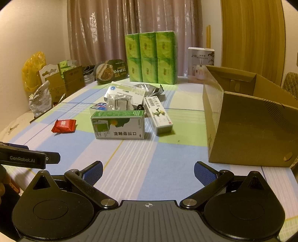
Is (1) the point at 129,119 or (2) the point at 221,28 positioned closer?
(1) the point at 129,119

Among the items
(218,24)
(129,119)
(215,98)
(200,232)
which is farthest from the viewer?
(218,24)

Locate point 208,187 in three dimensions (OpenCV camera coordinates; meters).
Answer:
(0.033, 0.032, 0.068)

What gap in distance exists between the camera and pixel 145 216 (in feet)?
0.16

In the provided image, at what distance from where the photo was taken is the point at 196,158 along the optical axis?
24.2cm

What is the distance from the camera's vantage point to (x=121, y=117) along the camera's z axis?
0.27 m

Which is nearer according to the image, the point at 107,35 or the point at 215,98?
the point at 215,98

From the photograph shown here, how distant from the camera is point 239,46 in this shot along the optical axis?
1.896 feet

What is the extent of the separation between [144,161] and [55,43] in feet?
7.00

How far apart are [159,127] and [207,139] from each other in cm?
10.6

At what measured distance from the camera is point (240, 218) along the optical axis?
39mm

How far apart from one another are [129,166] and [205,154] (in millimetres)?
143

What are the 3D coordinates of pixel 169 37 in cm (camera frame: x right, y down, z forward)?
(9.3, -39.9, 51.2)

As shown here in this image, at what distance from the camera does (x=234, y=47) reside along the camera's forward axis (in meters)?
0.59

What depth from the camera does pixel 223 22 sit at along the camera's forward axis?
0.53 metres

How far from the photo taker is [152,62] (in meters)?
0.61

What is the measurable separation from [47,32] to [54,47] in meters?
0.26

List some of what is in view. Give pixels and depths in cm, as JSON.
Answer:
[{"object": "open cardboard box", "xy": [247, 130], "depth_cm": 17.4}, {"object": "long white box", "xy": [158, 115], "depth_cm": 32.1}, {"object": "humidifier box", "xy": [200, 63], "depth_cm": 58.5}, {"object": "noodle bowl", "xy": [111, 70], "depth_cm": 70.9}]
